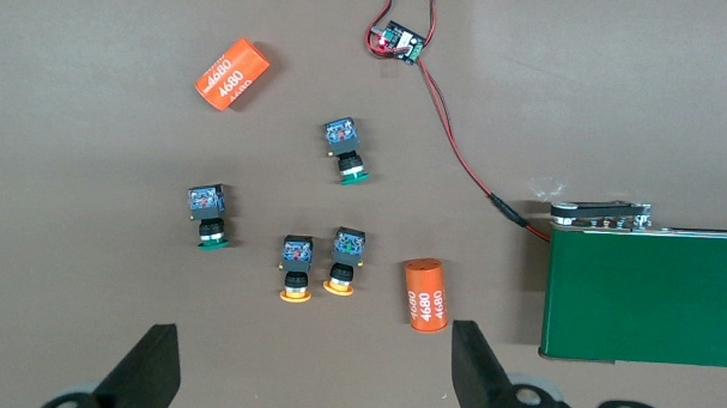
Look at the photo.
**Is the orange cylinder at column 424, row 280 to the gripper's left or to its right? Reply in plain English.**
My answer: right.

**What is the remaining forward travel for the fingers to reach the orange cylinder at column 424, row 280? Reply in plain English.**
37.9 cm ahead.

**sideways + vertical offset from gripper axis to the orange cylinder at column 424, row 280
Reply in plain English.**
Shift 10.1 cm right and 11.8 cm down.

